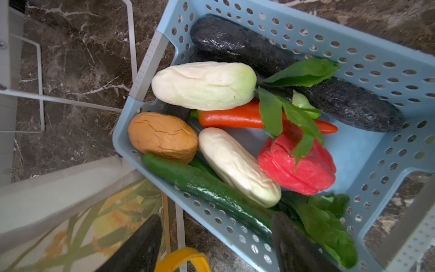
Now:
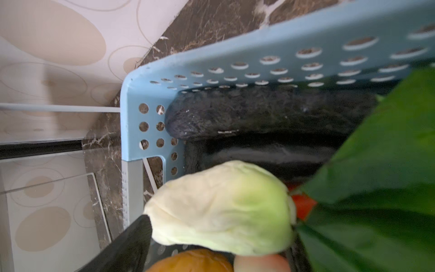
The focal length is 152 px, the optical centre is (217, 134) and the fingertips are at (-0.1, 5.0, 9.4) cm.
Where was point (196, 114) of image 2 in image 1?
[220, 32]
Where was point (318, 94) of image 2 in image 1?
[283, 52]
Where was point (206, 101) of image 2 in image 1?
[230, 27]
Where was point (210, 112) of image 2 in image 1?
[230, 35]
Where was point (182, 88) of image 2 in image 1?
[213, 12]
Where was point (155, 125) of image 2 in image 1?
[184, 24]
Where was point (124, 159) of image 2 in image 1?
[159, 30]
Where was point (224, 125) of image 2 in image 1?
[234, 47]
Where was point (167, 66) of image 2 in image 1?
out of view
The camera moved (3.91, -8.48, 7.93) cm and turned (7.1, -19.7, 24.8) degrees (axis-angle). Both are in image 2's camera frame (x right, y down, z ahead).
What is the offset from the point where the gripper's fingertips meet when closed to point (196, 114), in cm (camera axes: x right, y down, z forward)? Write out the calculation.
In image 1: (220, 32)
Lens distortion: small, but non-square pixels can throw off triangulation
Depth ≈ 11.6 cm
Right of the camera = (x - centre x) * depth / focal length = (196 - 217) * 11.6 / 152 = -1.6 cm
Down from the camera = (y - centre y) * depth / focal length = (114 - 134) * 11.6 / 152 = -1.5 cm
Offset = (right, down, depth) - fingertips = (-1.6, -1.5, 11.6) - (-0.1, 5.0, 9.4) = (-1.5, -6.5, 2.2) cm
Between the fingers? no
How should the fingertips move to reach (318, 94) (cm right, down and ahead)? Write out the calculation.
In image 1: (283, 52)
Lens distortion: small, but non-square pixels can throw off triangulation
Depth ≈ 7.9 cm
Right of the camera = (x - centre x) * depth / focal length = (318 - 217) * 7.9 / 152 = 5.2 cm
Down from the camera = (y - centre y) * depth / focal length = (94 - 134) * 7.9 / 152 = -2.1 cm
Offset = (right, down, depth) - fingertips = (5.2, -2.1, 7.9) - (-0.1, 5.0, 9.4) = (5.3, -7.1, -1.5) cm
Between the fingers? no
